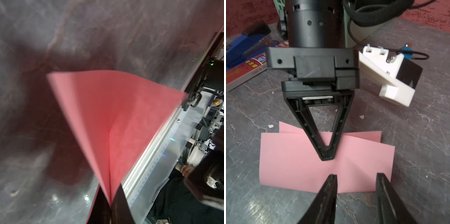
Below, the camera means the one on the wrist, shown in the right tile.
Would lining up on the blue metal stapler at (242, 44) mean heading right? Write 1 for yes and 0 for no.
Answer:
0
Quick check: fingertips to the blue metal stapler at (242, 44), along the approach axis, how far in cm?
Answer:
Around 26.7 centimeters.
What's the image-vertical offset of the blue metal stapler at (242, 44) from the gripper's line in the wrist camera in cm?
Answer:
Up by 8.4 centimeters.
